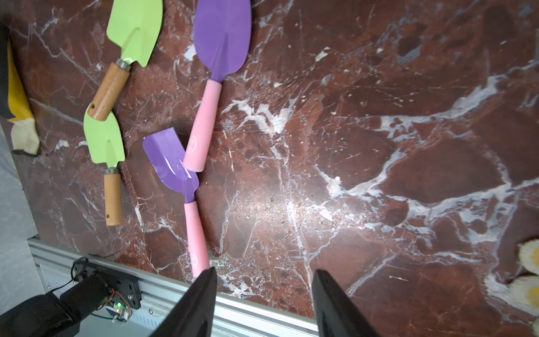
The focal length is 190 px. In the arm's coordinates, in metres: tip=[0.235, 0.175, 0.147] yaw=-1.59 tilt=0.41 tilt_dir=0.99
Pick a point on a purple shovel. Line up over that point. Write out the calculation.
Purple shovel: at (163, 148)
Going straight down, the gripper lands at: (306, 185)
Gap right in the image ≈ -0.193 m
Gap up in the image ≈ 0.033 m
Image right, in the arm's axes = (cos(yaw), sin(yaw)) = (cos(-1.59), sin(-1.59)) = (-0.019, -1.000)
Image up, in the arm's axes = (-sin(yaw), cos(yaw)) = (1.000, -0.019)
Move = gap right * image right + gap up * image up = -0.193 * (-0.019, -1.000) + 0.033 * (1.000, -0.019) = (0.037, 0.192) m
Goal = tip + move = (0.235, 0.175) + (0.037, 0.192) = (0.272, 0.367) m
Distance to move = sqrt(0.037^2 + 0.192^2) = 0.196 m
Lined up to begin with (within 0.02 m)? 0.196 >= 0.02, so no
